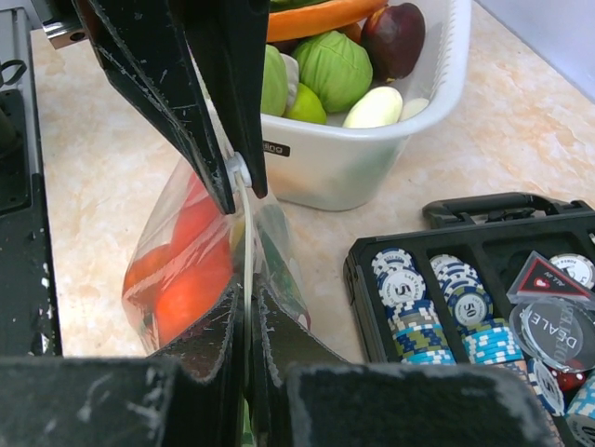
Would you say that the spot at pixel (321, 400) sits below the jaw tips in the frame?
Yep.

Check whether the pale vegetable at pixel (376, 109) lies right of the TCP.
Yep.

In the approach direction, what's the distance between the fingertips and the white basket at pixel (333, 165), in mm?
186

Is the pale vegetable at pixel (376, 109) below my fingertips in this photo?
Nope.

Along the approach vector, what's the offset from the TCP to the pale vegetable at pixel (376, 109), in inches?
12.1

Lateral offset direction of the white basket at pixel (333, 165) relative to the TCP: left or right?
right

